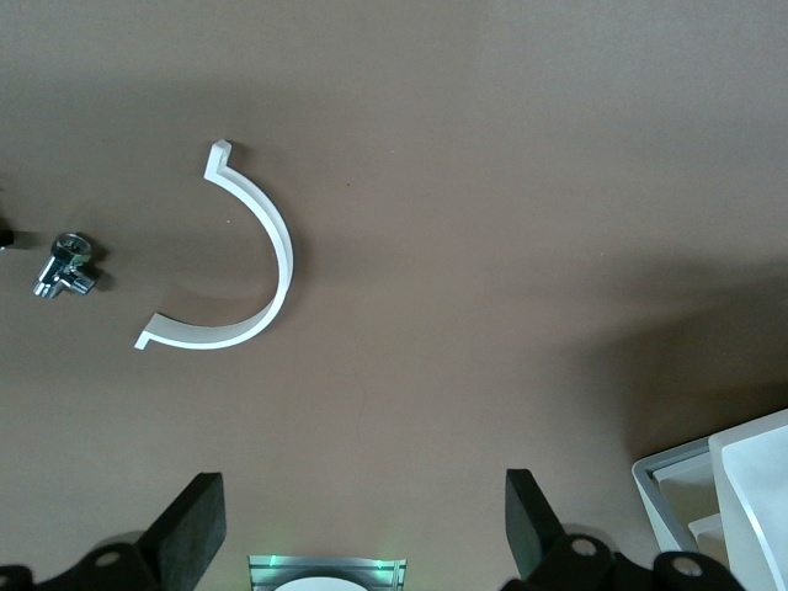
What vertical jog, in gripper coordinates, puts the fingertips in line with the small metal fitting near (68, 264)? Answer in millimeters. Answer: 73 millimeters up
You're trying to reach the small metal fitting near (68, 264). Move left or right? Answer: Left
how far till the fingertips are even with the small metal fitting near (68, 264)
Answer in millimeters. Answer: 220 millimeters
